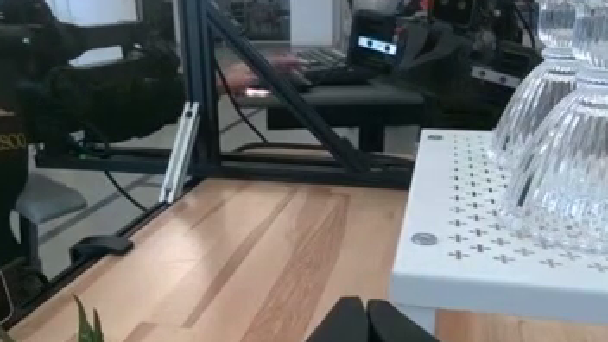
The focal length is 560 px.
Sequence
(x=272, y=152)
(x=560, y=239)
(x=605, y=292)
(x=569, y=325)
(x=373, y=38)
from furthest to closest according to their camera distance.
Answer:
(x=272, y=152) > (x=373, y=38) > (x=569, y=325) > (x=560, y=239) > (x=605, y=292)

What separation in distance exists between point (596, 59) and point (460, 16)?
34.9 cm

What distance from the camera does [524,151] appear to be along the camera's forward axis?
0.240 m

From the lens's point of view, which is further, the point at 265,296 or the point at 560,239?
the point at 265,296

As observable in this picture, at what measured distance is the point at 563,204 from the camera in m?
0.219

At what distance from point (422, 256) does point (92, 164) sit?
2.660 feet

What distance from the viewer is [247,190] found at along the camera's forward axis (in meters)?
0.787

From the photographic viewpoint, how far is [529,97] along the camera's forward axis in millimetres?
306

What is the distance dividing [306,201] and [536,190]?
52.4 cm

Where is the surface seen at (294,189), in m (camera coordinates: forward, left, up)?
(0.791, 0.013, -0.027)

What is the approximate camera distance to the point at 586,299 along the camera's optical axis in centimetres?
18.1

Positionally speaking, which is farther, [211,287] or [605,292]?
[211,287]

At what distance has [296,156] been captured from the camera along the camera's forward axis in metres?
0.879

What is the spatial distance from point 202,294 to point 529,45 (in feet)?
1.228

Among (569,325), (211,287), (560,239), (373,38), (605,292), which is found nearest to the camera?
(605,292)

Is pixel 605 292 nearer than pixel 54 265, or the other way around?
pixel 605 292

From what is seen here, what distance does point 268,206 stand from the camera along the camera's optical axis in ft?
2.363

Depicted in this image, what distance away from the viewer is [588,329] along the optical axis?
0.419 m

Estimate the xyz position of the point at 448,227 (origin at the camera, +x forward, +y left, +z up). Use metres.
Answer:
(0.233, -0.061, -0.024)

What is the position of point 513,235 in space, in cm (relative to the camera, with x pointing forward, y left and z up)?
(22.3, -8.5, -2.6)

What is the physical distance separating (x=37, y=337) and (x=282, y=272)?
8.69 inches

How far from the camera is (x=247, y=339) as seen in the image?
0.412 meters

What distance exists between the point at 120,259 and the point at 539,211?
457 millimetres
